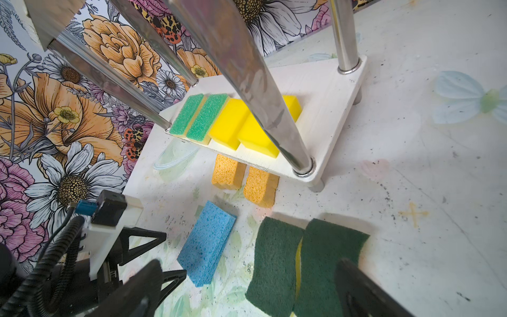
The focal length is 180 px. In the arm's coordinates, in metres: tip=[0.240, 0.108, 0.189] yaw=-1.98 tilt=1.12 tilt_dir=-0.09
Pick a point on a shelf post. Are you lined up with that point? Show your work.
Shelf post: at (247, 82)
Going straight down, the gripper lands at: (321, 277)
Gap right in the image ~ 0.018 m (measured in the arm's xy plane; from this camera angle, the point appears left of the landing spot)
Gap up in the image ~ 0.108 m
Image right, in the arm's axes = (cos(yaw), sin(yaw)) = (cos(-1.98), sin(-1.98)) = (-0.398, -0.917)
Image up, in the arm's axes = (-sin(yaw), cos(yaw)) = (0.917, -0.398)
Move = gap right * image right + gap up * image up = 0.018 * (-0.398, -0.917) + 0.108 * (0.917, -0.398) = (0.092, -0.059) m
Target = tip + move = (0.240, 0.108) + (0.092, -0.059) = (0.332, 0.049) m
Length of the move = sqrt(0.092**2 + (-0.059)**2) = 0.109 m
Lined up (within 0.02 m)? 0.109 >= 0.02, so no
